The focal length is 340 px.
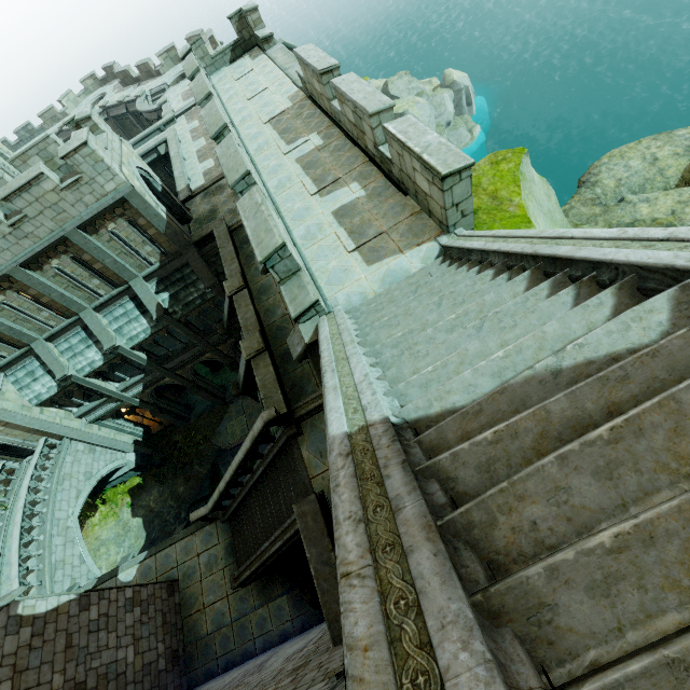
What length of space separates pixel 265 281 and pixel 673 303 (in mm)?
14388

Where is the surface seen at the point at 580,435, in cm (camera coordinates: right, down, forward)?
(137, 52, 200)

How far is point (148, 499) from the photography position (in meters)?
24.3

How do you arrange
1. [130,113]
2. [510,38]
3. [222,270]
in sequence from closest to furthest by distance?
[222,270] → [130,113] → [510,38]

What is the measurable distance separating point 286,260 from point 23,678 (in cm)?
1269

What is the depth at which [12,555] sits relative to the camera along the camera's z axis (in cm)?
1583

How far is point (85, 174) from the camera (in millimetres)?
13789

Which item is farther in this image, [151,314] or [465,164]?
[151,314]

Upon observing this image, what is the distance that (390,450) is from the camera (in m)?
2.32

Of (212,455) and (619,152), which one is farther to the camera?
(212,455)

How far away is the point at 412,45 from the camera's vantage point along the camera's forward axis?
65.4 meters

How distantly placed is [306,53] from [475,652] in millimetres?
13244

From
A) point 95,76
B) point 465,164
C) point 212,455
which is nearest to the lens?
point 465,164

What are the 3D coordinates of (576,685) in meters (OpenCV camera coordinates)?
(0.76, 1.12, 1.13)

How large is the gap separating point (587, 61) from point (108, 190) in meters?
61.7

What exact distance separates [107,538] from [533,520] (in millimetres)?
30681

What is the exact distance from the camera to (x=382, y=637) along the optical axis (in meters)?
1.38

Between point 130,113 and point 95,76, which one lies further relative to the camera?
point 95,76

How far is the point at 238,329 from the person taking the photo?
16.3m

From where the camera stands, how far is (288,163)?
10.2 meters

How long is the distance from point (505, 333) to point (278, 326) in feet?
37.3

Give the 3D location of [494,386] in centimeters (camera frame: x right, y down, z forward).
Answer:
(118, 33, 273)

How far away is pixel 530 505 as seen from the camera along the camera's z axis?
1709mm
